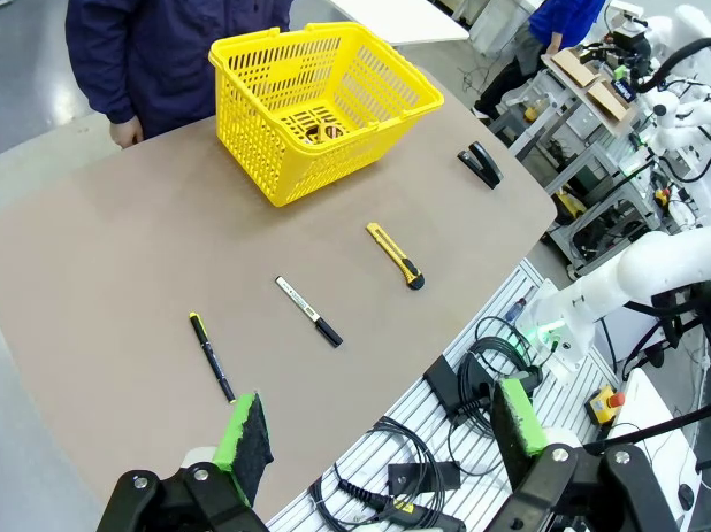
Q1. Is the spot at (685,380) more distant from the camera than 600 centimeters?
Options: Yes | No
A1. No

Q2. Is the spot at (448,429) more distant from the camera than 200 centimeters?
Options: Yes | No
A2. No

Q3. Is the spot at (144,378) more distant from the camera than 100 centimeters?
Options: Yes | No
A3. No

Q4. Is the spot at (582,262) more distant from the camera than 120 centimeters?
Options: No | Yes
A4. Yes

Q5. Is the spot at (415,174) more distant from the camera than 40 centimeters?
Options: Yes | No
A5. Yes

